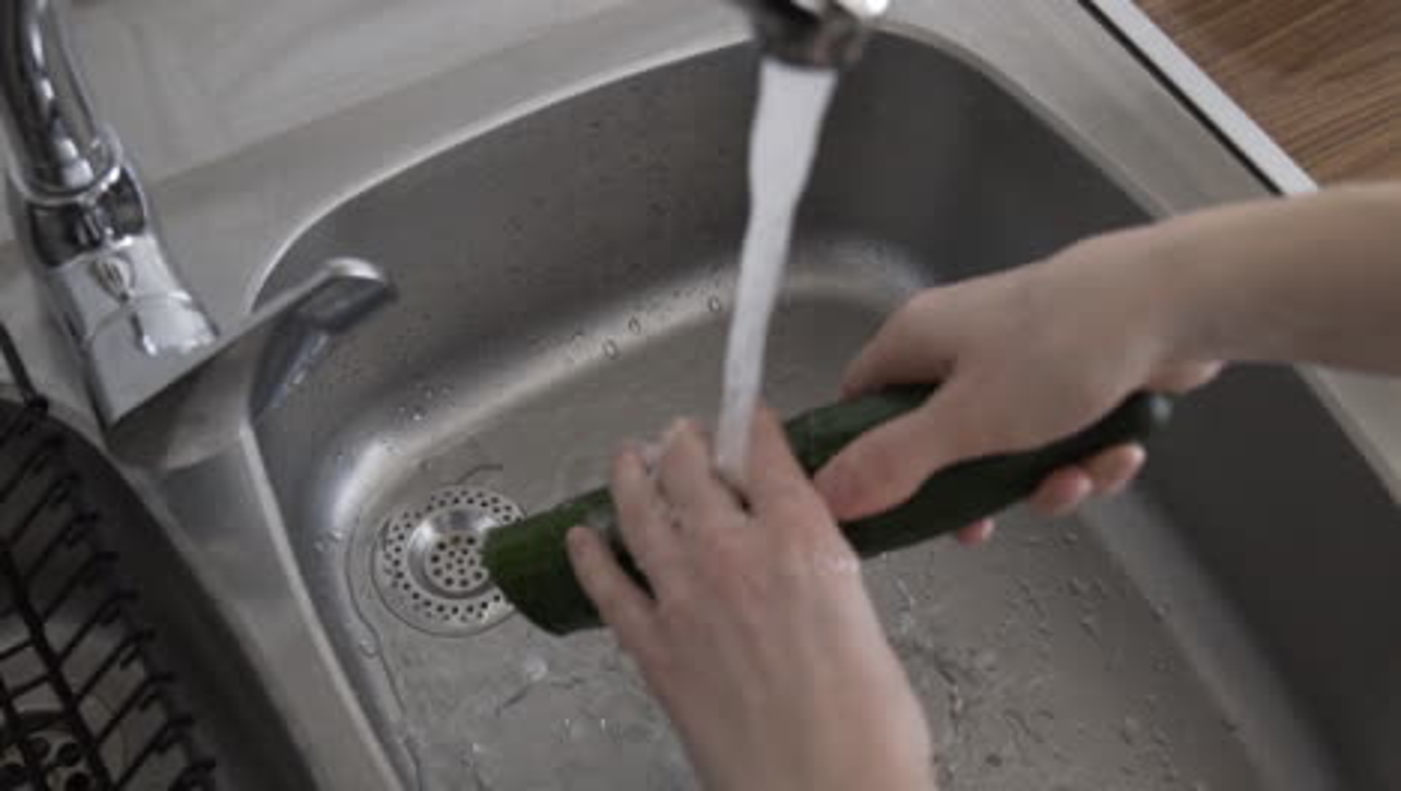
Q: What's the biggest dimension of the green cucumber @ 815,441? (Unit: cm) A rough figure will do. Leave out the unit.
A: 28
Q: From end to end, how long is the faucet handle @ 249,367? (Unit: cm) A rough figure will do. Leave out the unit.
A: 13
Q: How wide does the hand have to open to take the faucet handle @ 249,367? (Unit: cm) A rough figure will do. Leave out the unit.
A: 3
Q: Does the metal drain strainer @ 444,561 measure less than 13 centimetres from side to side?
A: Yes
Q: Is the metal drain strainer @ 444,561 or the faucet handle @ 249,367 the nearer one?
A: faucet handle
